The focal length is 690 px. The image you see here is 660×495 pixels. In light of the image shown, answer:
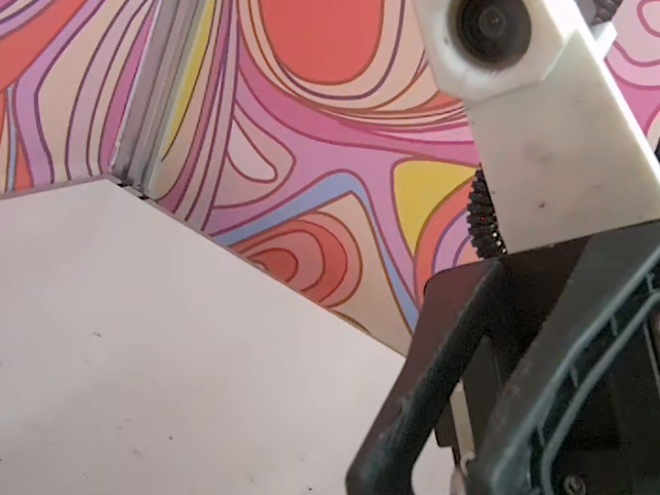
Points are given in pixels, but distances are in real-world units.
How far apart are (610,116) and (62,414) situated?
0.425 m

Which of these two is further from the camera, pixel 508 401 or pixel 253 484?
pixel 253 484

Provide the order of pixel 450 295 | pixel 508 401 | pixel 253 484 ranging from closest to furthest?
pixel 508 401 → pixel 450 295 → pixel 253 484

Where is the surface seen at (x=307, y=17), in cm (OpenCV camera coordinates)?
(-1.8, -23.4, 74.8)

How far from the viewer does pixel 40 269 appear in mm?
617

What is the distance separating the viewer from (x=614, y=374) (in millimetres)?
144

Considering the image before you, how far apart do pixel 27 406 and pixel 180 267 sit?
0.226 metres

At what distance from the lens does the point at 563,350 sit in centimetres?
12.3

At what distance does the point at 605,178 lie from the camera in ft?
0.518

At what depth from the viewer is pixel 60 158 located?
2.562 ft

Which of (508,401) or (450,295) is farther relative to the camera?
(450,295)

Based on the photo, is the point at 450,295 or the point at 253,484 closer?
the point at 450,295

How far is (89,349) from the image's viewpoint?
0.552 meters

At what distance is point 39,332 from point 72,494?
148mm

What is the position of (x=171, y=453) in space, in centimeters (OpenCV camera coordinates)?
(-9.6, 12.3, 48.8)

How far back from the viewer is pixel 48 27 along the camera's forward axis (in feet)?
2.265

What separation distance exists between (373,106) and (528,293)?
1.909ft

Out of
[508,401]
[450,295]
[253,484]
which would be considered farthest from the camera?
[253,484]

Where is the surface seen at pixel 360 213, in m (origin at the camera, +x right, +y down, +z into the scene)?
(0.041, -0.038, 0.764)

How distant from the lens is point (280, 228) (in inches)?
32.12

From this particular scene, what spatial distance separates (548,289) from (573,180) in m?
0.026

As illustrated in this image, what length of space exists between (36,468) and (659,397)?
0.396m

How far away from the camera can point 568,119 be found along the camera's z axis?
6.25 inches
